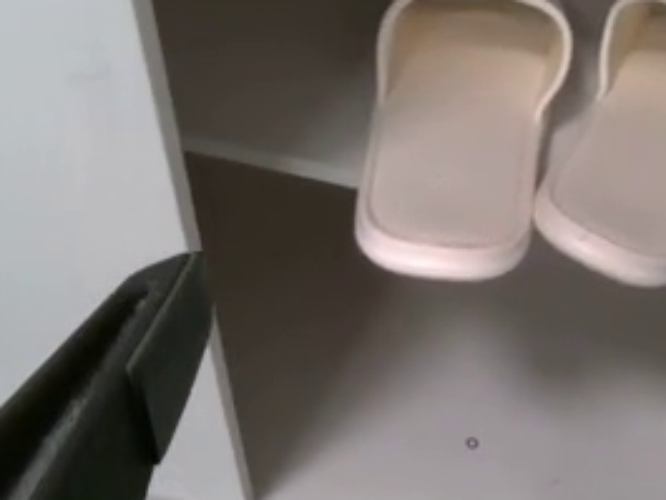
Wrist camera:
The segment joining pixel x=250, y=471 and the white slippers at x=644, y=152 has a length of 321 mm.
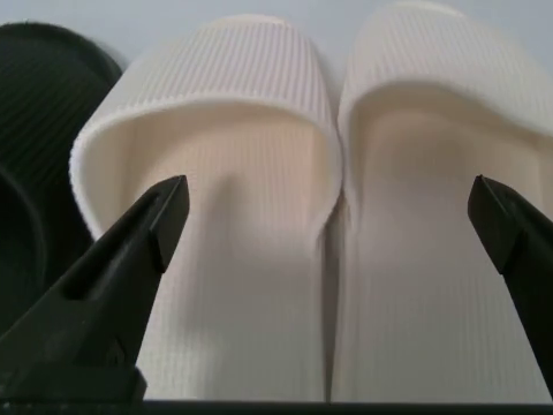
The segment joining pixel x=536, y=271 and pixel x=35, y=67 has a length of 209 mm.
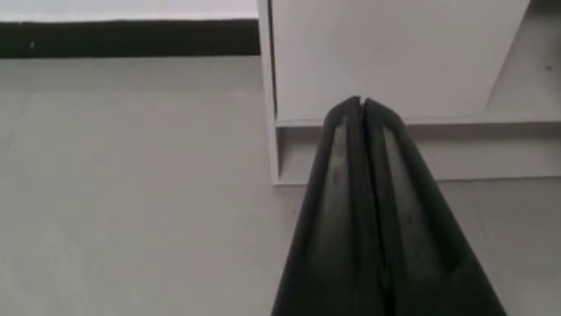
The segment joining pixel x=336, y=69 and pixel x=270, y=65 has a length of 76 mm.
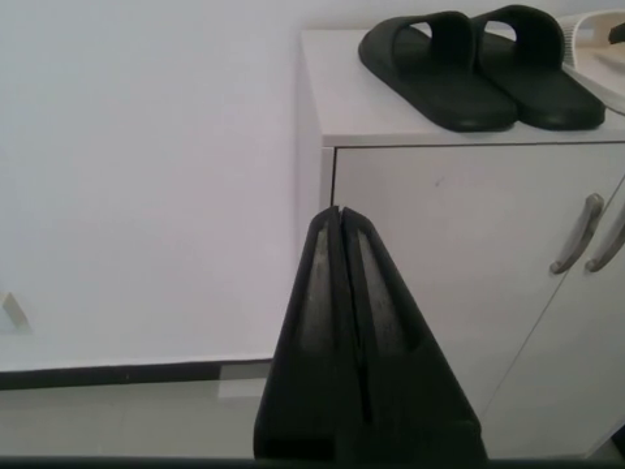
The segment joining pixel x=108, y=401 and the black slippers at x=483, y=65 has a length of 1045 mm.
